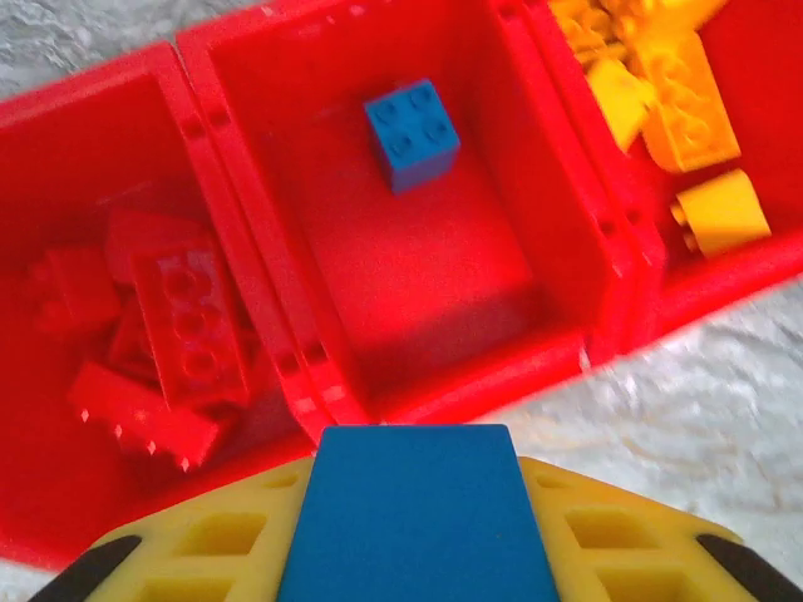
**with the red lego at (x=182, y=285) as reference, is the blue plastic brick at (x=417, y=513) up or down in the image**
Down

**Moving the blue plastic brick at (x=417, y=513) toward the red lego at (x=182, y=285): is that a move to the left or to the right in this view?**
Left

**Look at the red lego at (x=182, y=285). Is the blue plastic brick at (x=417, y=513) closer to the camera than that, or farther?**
Closer

